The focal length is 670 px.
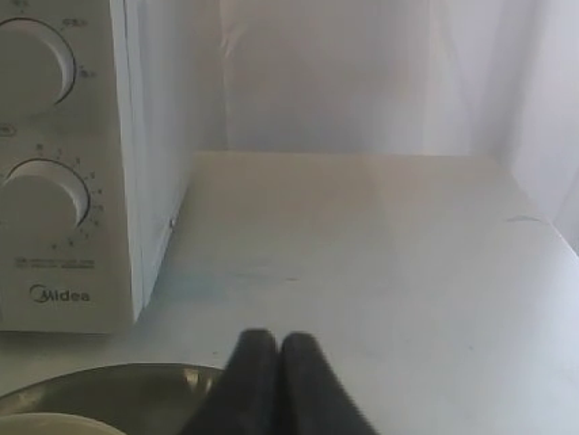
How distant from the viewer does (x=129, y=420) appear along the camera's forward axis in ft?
1.149

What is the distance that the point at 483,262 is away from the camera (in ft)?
1.798

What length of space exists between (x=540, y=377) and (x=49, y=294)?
303 millimetres

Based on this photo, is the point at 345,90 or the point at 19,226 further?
the point at 345,90

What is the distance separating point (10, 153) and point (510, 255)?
39.6 cm

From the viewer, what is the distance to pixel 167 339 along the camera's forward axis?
43.8cm

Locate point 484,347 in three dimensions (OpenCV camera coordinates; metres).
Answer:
(0.127, 0.085, 0.440)

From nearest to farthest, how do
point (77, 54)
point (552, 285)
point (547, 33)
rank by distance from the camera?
point (77, 54) < point (552, 285) < point (547, 33)

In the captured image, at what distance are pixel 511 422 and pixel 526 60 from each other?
0.486 m

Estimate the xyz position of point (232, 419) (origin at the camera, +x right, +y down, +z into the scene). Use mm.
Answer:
(-7, 26, 85)

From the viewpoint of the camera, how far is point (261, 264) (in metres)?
0.534

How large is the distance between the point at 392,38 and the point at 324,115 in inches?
4.53

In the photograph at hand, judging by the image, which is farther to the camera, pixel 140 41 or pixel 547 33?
pixel 547 33

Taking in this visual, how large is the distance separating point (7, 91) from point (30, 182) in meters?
0.049

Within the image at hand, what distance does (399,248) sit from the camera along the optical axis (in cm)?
56.7

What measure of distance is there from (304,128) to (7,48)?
48.6 centimetres

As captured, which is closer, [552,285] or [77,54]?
[77,54]

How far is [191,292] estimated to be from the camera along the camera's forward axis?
1.621 feet

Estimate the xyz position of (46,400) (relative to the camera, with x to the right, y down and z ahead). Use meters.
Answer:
(-0.124, 0.094, 0.344)

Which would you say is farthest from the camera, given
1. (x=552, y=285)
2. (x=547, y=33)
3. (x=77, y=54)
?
(x=547, y=33)

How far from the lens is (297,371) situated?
100mm

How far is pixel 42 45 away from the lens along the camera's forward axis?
1.074 ft

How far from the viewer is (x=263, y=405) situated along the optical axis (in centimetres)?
9.1
